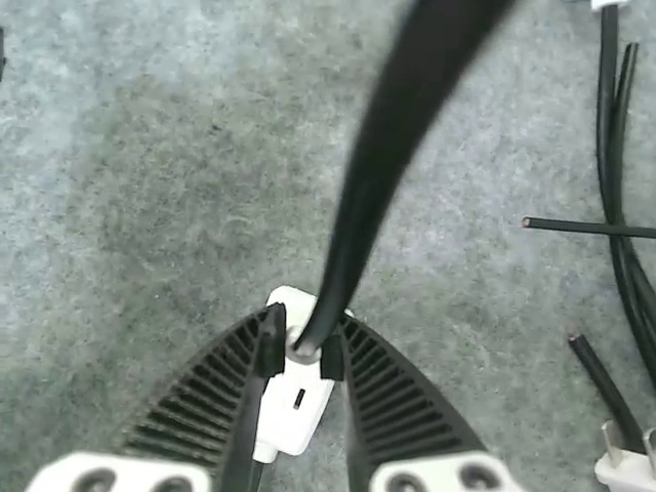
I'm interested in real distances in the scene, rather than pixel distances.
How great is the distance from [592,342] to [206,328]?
13.6 cm

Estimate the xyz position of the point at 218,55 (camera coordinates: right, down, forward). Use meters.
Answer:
(-0.045, -0.073, 0.177)

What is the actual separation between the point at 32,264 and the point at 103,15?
10.0 cm

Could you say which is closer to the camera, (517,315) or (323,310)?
(323,310)

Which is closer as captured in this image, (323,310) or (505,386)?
(323,310)

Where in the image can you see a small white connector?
(295, 405)

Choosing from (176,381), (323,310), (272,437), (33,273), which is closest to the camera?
(176,381)

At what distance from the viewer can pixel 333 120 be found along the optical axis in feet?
0.564

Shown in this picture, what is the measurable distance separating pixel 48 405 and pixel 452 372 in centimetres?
14.6

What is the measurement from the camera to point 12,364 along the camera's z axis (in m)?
0.170

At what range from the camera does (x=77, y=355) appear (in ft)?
0.556

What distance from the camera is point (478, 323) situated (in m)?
0.164

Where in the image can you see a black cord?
[405, 123]

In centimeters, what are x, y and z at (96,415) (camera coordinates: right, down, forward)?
(-8.7, 6.1, 16.8)

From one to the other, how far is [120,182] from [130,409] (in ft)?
0.273

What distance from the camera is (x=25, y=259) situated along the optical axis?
0.173m

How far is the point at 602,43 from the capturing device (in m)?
0.168

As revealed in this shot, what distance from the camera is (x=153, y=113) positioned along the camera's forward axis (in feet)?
0.577

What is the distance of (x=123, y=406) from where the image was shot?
0.168 metres
